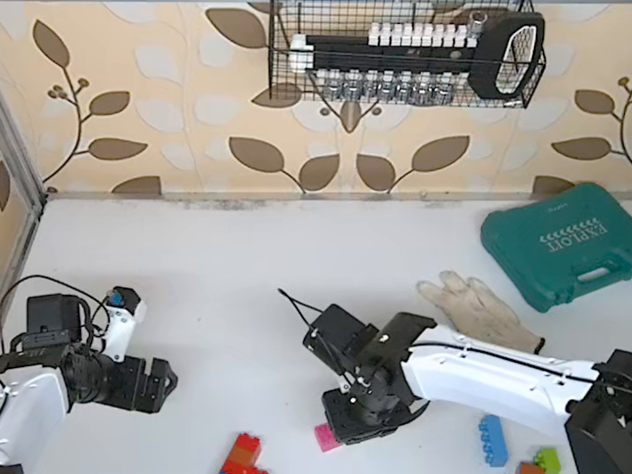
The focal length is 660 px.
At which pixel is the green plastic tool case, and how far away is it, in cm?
(555, 244), 109.0 cm
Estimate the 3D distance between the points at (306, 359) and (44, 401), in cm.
29.4
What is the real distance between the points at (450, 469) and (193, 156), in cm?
68.8
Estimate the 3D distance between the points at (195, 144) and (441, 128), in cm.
43.4
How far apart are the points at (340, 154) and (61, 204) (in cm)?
53.2
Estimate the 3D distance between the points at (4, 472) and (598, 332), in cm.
89.6
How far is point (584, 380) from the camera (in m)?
0.528
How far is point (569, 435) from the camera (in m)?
0.498
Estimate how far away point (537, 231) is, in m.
1.109
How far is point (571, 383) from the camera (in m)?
0.531
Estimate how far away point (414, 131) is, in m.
1.143
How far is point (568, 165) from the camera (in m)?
1.203
